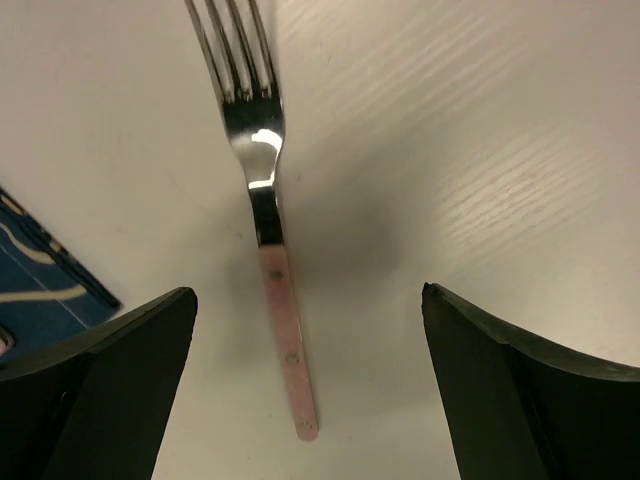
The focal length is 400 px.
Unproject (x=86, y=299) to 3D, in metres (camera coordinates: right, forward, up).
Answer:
(-0.114, 0.189, -0.027)

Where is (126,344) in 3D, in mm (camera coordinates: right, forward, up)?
(-48, 96, -25)

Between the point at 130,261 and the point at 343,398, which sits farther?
the point at 343,398

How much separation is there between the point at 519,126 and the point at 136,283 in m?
0.178

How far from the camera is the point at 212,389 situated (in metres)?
0.212

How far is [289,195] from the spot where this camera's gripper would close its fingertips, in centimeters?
4.2

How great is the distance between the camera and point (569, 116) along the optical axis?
0.141 metres

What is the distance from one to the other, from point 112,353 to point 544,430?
0.090 m

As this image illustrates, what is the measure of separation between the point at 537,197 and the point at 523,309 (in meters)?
0.053

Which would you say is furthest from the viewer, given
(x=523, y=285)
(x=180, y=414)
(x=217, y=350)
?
(x=180, y=414)

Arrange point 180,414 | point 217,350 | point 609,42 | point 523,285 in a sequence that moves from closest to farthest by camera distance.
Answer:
point 609,42, point 523,285, point 217,350, point 180,414

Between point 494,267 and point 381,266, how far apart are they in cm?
4.8

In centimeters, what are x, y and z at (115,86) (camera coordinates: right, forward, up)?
(-7.9, 15.0, 6.0)

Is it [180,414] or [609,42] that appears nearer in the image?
[609,42]

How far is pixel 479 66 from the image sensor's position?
13.7cm

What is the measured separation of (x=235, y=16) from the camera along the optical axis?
136 mm

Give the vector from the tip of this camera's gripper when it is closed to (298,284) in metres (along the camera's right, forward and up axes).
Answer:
(-0.005, 0.030, 0.000)

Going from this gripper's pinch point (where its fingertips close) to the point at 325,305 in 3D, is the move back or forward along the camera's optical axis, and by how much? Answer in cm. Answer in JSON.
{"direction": "forward", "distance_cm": 3.4}

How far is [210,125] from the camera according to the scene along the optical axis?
0.502ft

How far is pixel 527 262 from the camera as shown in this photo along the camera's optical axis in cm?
16.6

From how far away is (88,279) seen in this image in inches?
7.29

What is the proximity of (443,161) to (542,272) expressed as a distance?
0.067m

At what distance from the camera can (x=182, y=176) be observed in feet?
0.533

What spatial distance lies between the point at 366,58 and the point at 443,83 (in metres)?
0.029

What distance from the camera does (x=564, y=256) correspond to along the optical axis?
164 millimetres

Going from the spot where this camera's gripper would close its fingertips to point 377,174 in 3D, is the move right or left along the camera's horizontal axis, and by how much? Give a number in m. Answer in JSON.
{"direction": "right", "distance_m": 0.027}
